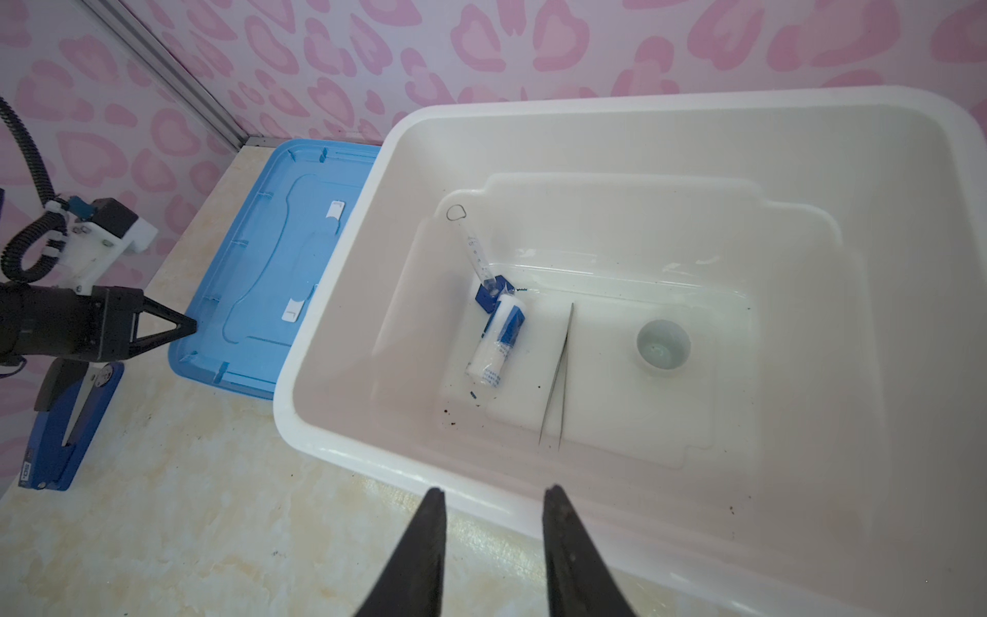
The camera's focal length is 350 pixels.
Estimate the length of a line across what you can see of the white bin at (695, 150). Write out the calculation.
Physical size ≈ 23.5 cm
Edge pixels: (629, 97), (629, 573)
Size in pixels = 573 - 97 = 476 px
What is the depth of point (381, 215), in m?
0.25
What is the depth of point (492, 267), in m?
0.39
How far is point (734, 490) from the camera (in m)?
0.27
